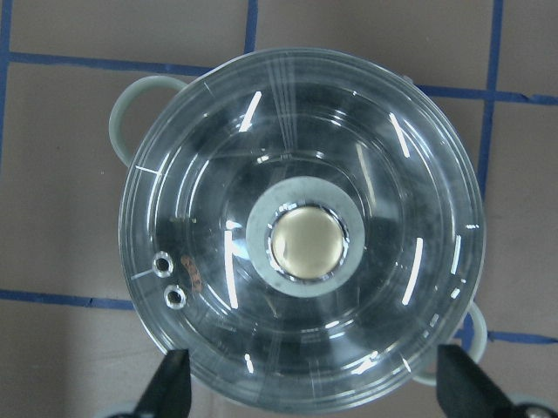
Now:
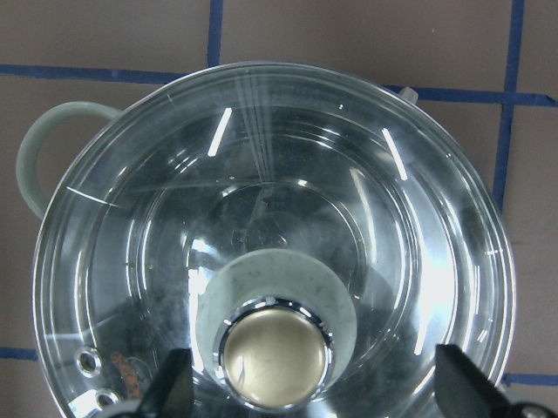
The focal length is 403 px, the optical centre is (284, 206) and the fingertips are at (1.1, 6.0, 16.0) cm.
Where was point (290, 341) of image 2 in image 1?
[318, 228]
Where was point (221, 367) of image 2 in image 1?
[269, 251]
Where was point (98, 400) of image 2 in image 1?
[168, 295]
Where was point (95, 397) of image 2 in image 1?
[166, 293]
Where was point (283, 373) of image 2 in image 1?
[313, 251]
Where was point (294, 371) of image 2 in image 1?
[321, 250]
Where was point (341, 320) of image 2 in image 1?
[353, 229]
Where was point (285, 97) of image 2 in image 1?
[310, 76]
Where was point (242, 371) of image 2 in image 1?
[285, 250]
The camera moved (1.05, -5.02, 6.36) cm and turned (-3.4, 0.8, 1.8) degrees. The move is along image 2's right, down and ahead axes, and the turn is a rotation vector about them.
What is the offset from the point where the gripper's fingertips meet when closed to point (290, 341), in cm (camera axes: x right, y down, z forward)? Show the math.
In image 1: (318, 228)
Lens distortion: small
With the camera's turn undone = (318, 228) rotated by (3.4, -0.8, -1.8) degrees = (313, 203)
Parallax in y = 203 - 341 = -138 px
Pixels from centre = 203 - 206 = -3 px
Depth = (focal length * move down - pixels from centre * move ahead) / parallax = (403 * (-5.02) - (-3) * 6.36) / (-138) = (-2023.06 - (-19.08)) / (-138) = -2003.98 / (-138) = 14.5 cm
Right of the camera = (x - centre x) * depth / focal length = (290 - 284) * 14.5 / 403 = 0.2 cm
Down from the camera = (y - centre y) * depth / focal length = (341 - 206) * 14.5 / 403 = 4.9 cm
From the fingertips = (right, down, depth) - fingertips = (0.2, 4.9, 14.5) - (1.1, 6.0, 16.0) = (-0.9, -1.1, -1.5) cm
If I closed now, would that point be between the fingertips? maybe
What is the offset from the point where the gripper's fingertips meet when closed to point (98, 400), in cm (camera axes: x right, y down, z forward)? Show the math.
In image 1: (168, 295)
Lens distortion: small
With the camera's turn undone = (168, 295) rotated by (3.4, -0.8, -1.8) degrees = (166, 274)
Parallax in y = 274 - 400 = -126 px
Pixels from centre = 274 - 206 = 68 px
Depth = (focal length * move down - pixels from centre * move ahead) / parallax = (403 * (-5.02) - 68 * 6.36) / (-126) = (-2023.06 - 432.48) / (-126) = -2455.54 / (-126) = 19.5 cm
Right of the camera = (x - centre x) * depth / focal length = (98 - 284) * 19.5 / 403 = -9.0 cm
Down from the camera = (y - centre y) * depth / focal length = (400 - 206) * 19.5 / 403 = 9.4 cm
From the fingertips = (right, down, depth) - fingertips = (-9.0, 9.4, 19.5) - (1.1, 6.0, 16.0) = (-10.1, 3.4, 3.5) cm
If I closed now, would that point be between the fingertips? no
